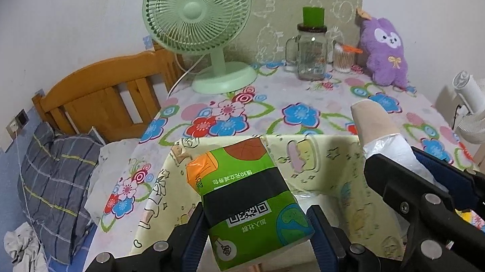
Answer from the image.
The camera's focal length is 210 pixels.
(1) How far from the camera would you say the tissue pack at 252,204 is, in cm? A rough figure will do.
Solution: Maybe 11 cm.
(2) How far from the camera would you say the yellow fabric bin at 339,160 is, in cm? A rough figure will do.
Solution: Maybe 20 cm.
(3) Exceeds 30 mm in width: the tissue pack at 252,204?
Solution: yes
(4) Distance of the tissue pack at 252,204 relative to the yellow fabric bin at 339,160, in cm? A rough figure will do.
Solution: About 13 cm, straight-line.
